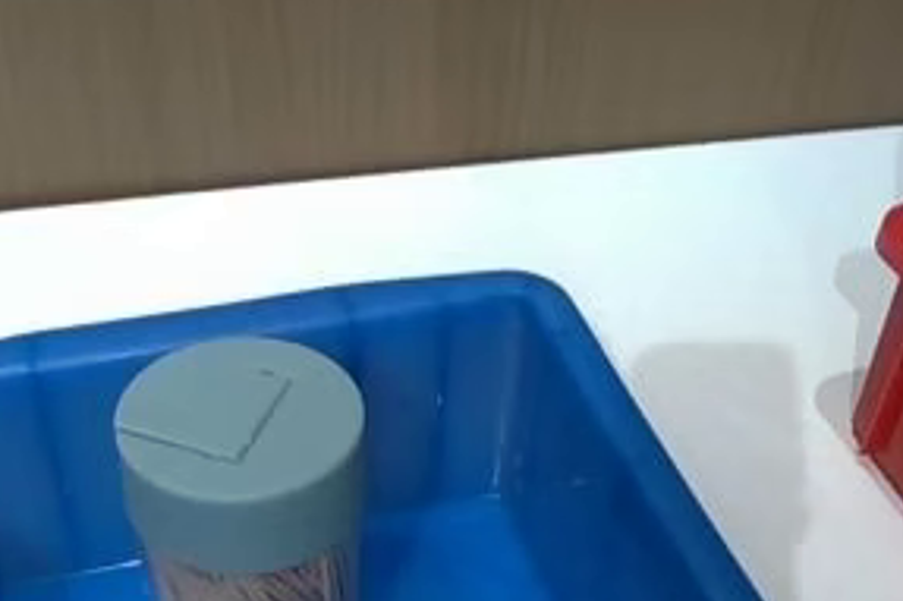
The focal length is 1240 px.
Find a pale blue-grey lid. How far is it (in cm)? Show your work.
Location: (234, 429)
Endpoints: (121, 454), (360, 454)
Size in pixels = 360 - 121 = 239 px
True size ≈ 4.4 cm
Depth = focal length * true size / size in pixels = 1240 * 4.4 / 239 = 22.8 cm
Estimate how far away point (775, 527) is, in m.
0.350
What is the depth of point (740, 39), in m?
0.477
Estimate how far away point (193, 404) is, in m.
0.240
